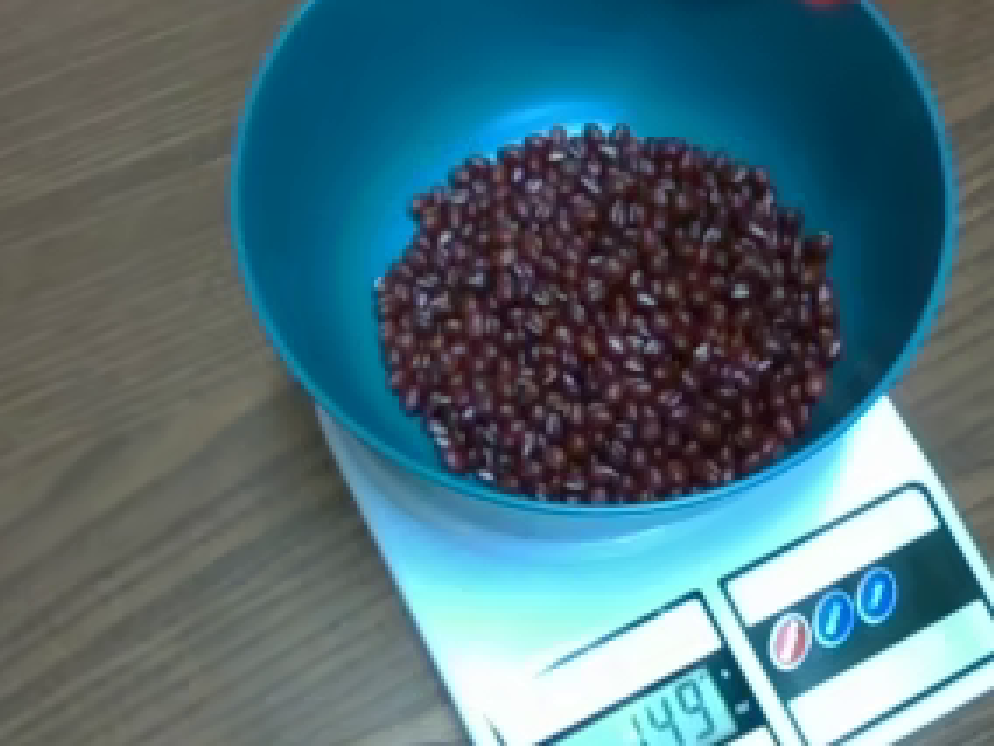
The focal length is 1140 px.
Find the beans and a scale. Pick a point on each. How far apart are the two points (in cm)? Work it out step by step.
Beans: at (610, 306), depth ≈ 30.2 cm
Scale: at (708, 663), depth ≈ 31.9 cm
Gap in the image plane ≈ 10.0 cm
Depth gap = 31.9 − 30.2 = 1.7 cm
Straight-line distance = √(gap in the image plane² + depth gap²) = √(10.0² + 1.7²) = 10.1 cm
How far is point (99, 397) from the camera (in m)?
0.356
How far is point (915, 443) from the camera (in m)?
0.363
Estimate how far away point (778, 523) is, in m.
0.328
